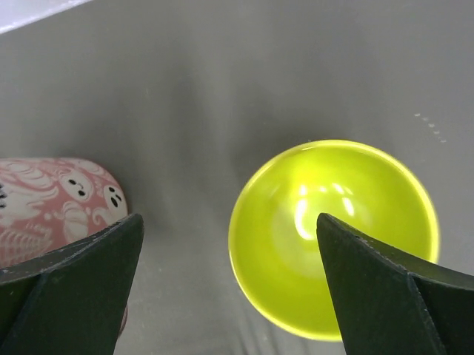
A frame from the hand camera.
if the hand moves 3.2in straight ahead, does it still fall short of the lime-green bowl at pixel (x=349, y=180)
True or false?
False
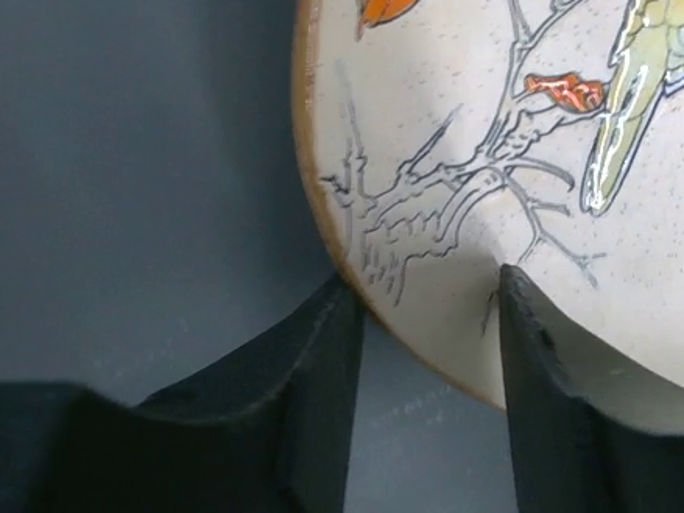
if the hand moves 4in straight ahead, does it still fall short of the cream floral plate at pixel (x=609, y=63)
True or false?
False
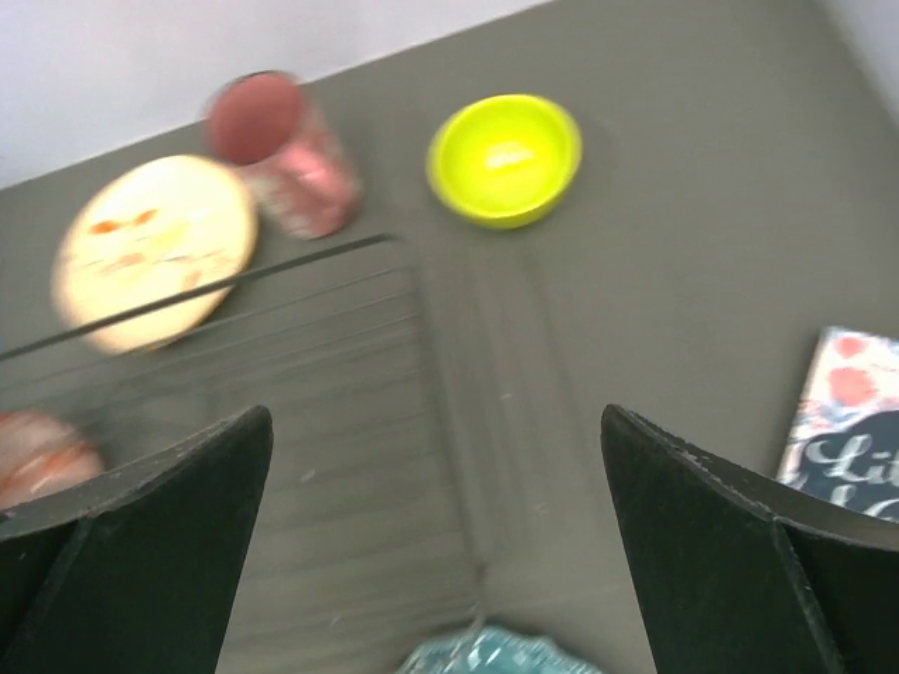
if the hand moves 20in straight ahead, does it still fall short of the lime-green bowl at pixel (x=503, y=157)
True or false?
False
